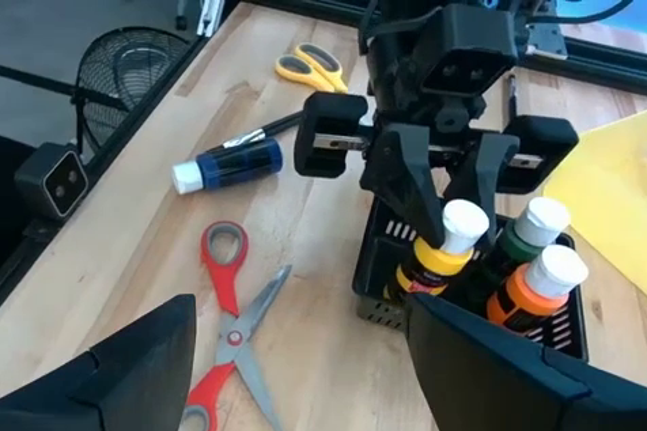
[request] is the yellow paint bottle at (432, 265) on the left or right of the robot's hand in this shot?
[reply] right
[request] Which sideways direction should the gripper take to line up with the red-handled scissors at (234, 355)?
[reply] left
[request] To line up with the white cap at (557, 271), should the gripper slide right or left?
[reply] right
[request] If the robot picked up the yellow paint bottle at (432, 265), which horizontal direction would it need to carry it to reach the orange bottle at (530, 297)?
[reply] right
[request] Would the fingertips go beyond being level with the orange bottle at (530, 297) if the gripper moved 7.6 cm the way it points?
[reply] No.
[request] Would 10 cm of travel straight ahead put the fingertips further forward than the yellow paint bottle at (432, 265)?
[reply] No.
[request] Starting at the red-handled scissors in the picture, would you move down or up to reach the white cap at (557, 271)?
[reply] up
